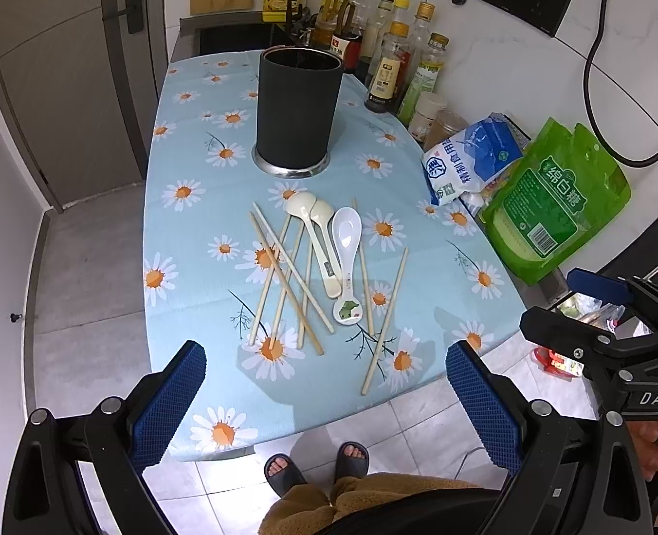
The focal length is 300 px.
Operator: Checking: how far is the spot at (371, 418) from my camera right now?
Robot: Roughly 1.080 m from the viewpoint.
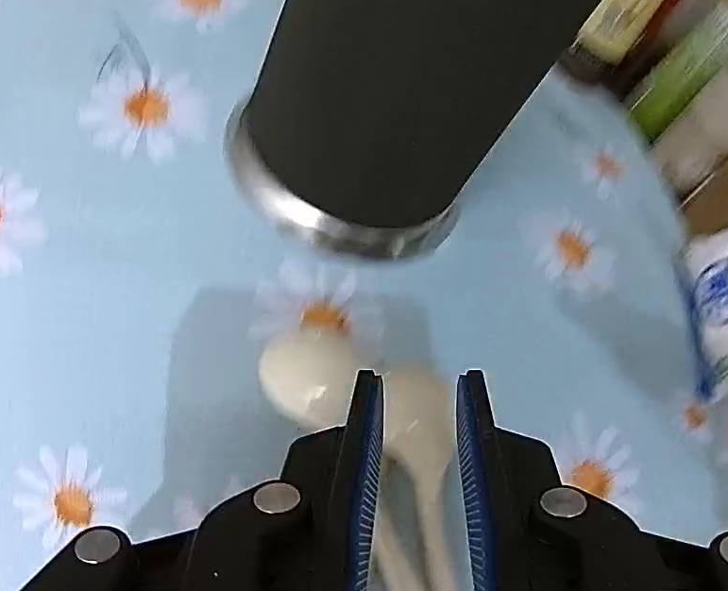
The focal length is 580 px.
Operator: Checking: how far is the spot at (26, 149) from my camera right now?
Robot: Roughly 0.216 m from the viewpoint.
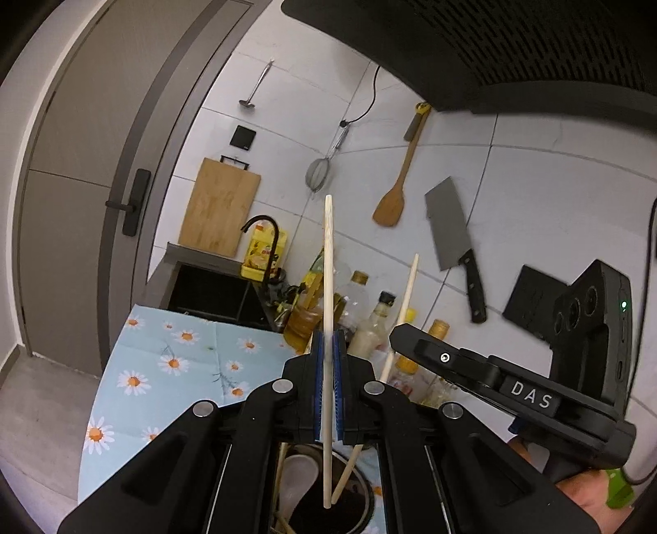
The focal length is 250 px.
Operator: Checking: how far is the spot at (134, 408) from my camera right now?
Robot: Roughly 0.253 m from the viewpoint.
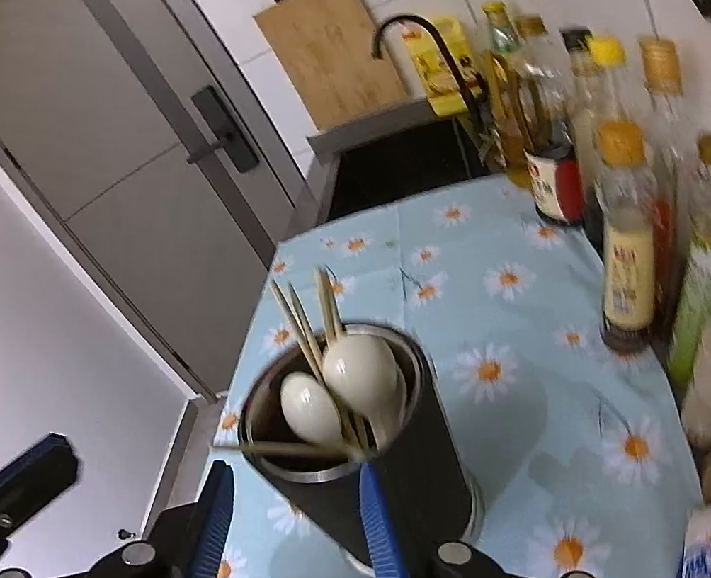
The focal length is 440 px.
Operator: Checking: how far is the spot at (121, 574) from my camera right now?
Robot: Roughly 0.059 m from the viewpoint.
